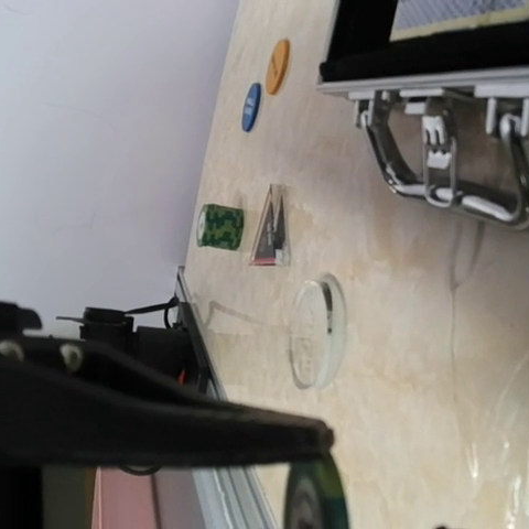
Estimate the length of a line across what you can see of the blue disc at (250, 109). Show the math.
Actual size ≈ 4.8 cm
Edges: (246, 131), (256, 83)
Size in pixels = √((256 - 246)² + (131 - 83)²) = 49 px
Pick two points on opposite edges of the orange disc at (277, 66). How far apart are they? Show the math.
Actual size ≈ 5.0 cm
Edges: (271, 94), (285, 38)
Size in pixels = √((285 - 271)² + (94 - 38)²) = 58 px
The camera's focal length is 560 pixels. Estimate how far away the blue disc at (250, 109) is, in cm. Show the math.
Depth = focal length × actual size / size in pixels = 560 × 4.8 / 49 = 54.9 cm
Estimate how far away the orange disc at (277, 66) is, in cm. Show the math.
Depth = focal length × actual size / size in pixels = 560 × 5.0 / 58 = 48.3 cm
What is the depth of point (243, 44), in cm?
63.1
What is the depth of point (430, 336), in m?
0.22
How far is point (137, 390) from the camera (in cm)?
12.1
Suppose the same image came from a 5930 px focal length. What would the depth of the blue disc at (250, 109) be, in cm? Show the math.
Depth = focal length × actual size / size in pixels = 5930 × 4.8 / 49 = 580.9 cm
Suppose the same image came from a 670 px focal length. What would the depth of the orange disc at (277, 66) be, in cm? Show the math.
Depth = focal length × actual size / size in pixels = 670 × 5.0 / 58 = 57.8 cm
